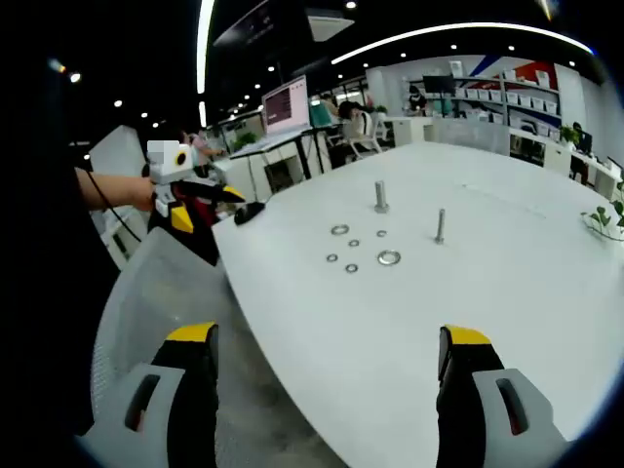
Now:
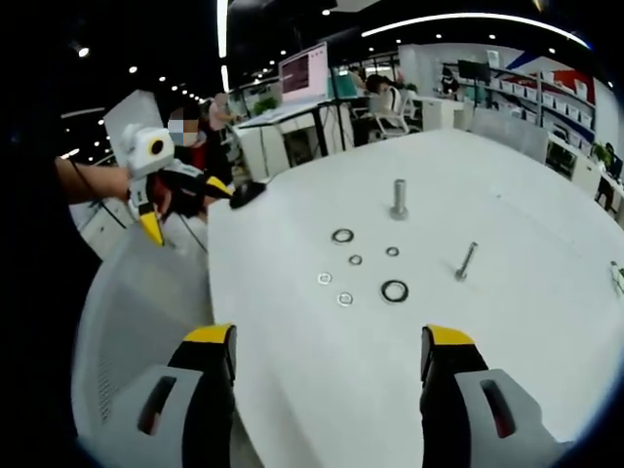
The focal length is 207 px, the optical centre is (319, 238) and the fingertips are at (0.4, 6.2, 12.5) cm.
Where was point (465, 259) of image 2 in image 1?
[439, 224]
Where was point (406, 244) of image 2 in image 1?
[392, 228]
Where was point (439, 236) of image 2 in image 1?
[418, 218]
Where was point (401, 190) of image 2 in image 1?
[381, 189]
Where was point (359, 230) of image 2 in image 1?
[352, 224]
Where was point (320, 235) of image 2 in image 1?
[320, 232]
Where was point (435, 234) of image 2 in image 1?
[414, 217]
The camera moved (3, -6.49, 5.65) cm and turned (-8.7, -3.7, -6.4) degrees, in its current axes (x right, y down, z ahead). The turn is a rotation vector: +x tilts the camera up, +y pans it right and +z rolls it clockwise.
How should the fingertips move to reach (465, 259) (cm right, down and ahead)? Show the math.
Same point in image 1: (439, 224)
Lens distortion: too large to triangulate
Estimated depth ≈ 20.1 cm
Right of the camera ≈ 17.3 cm
Down from the camera ≈ 2.5 cm
Offset = (right, down, depth) - fingertips = (17.3, 2.5, 20.1) - (0.4, 6.2, 12.5) = (16.9, -3.7, 7.6) cm
If I closed now, would that point be between the fingertips? no
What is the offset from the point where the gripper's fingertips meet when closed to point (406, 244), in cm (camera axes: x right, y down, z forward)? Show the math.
Same point in image 1: (392, 228)
Lens distortion: small
Corrected for the turn = (392, 228) rotated by (8.7, 3.7, 6.4) degrees = (411, 205)
Parallax in y = 205 - 244 = -39 px
Pixels from centre = 205 - 238 = -33 px
Depth = (focal length · move down - pixels from centre · move ahead) / parallax = (207 · (-6.49) - (-33) · 5.65) / (-39) = (-1343.43 - (-186.45)) / (-39) = -1156.98 / (-39) = 29.7 cm
Right of the camera ≈ 13.2 cm
Down from the camera ≈ 0.8 cm
Offset = (right, down, depth) - fingertips = (13.2, 0.8, 29.7) - (0.4, 6.2, 12.5) = (12.8, -5.4, 17.2) cm
If I closed now, would that point be between the fingertips? no
